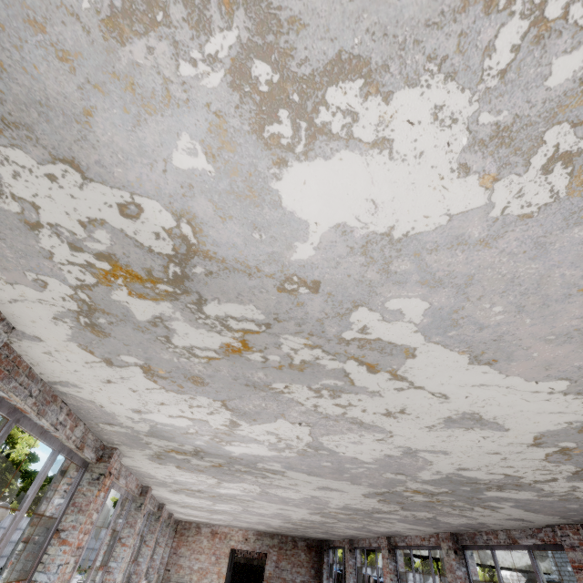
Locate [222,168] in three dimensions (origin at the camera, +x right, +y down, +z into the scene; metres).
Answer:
(-0.29, -0.52, 1.24)

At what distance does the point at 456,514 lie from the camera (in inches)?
271

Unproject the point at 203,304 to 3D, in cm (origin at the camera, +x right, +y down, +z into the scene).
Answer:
(-58, 9, 194)

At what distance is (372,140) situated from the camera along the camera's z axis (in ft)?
3.60

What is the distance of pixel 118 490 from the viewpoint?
6.89m

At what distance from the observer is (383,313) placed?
1.82m

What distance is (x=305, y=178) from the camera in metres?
1.23

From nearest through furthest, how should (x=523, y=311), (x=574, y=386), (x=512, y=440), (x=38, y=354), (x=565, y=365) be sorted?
(x=523, y=311) → (x=565, y=365) → (x=574, y=386) → (x=38, y=354) → (x=512, y=440)

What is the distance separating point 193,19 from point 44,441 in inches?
189

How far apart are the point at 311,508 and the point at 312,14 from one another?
1070 centimetres

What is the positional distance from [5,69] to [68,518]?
20.1 feet

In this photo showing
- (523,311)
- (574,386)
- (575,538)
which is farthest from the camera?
(575,538)

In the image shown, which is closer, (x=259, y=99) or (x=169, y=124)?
(x=259, y=99)

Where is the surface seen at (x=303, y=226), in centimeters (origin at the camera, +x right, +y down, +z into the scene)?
(6, -31, 141)

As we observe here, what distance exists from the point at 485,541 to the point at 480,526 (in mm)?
1211

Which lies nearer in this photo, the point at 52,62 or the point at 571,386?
the point at 52,62

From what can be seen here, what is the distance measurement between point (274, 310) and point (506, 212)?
1306mm

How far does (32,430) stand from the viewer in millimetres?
3400

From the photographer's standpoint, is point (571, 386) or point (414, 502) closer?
point (571, 386)

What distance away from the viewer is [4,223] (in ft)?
5.21

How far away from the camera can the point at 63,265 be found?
5.88 feet

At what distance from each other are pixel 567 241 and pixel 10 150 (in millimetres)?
2511

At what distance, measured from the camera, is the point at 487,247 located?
1391 millimetres
